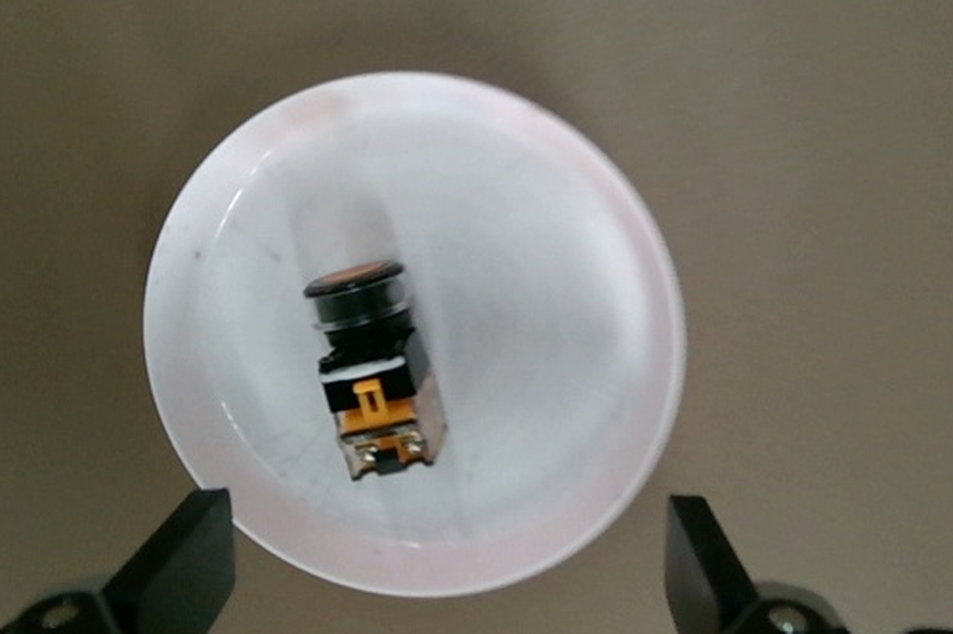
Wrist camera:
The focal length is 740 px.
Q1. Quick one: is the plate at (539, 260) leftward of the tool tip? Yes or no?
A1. No.

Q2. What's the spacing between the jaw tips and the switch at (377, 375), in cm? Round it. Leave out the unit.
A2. 8

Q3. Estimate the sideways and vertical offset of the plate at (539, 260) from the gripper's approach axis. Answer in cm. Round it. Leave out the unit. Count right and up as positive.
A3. 2, 4

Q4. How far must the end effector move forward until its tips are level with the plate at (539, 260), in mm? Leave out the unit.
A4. 100

